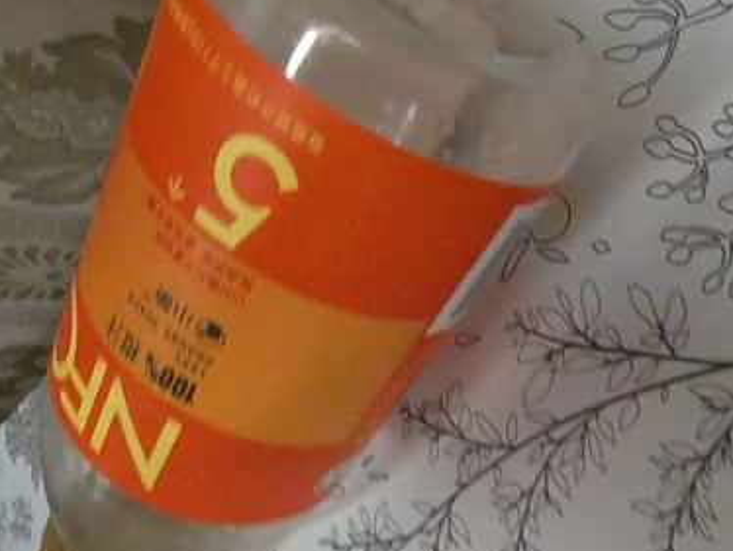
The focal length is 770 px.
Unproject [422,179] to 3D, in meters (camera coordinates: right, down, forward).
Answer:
(0.006, -0.011, 0.087)

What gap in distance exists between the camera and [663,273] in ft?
0.378

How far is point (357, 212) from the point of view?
8.9 centimetres

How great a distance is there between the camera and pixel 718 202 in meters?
0.109

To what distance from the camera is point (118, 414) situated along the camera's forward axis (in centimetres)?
11.8

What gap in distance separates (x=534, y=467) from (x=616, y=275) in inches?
1.46

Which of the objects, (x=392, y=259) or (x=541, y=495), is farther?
(x=541, y=495)

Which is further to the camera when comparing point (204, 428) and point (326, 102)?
point (204, 428)

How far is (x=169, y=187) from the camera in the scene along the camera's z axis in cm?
9.8

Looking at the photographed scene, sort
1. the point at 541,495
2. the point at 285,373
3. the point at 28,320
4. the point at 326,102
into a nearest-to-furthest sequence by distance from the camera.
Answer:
the point at 326,102 → the point at 285,373 → the point at 541,495 → the point at 28,320

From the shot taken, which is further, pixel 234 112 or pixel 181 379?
pixel 181 379

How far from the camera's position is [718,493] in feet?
0.352

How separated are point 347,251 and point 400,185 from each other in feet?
0.036

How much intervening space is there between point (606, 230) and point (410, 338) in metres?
0.040

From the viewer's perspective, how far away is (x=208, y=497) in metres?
0.121

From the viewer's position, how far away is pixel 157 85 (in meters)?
0.098

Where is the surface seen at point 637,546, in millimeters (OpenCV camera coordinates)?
(44, 44, 116)

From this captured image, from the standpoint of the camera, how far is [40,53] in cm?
17.5

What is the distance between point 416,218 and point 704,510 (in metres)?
0.064

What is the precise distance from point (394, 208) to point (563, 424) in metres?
0.059

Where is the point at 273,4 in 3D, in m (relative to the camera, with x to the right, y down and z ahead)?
(-0.010, -0.028, 0.085)

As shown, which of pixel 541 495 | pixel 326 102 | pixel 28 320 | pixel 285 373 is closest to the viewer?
pixel 326 102
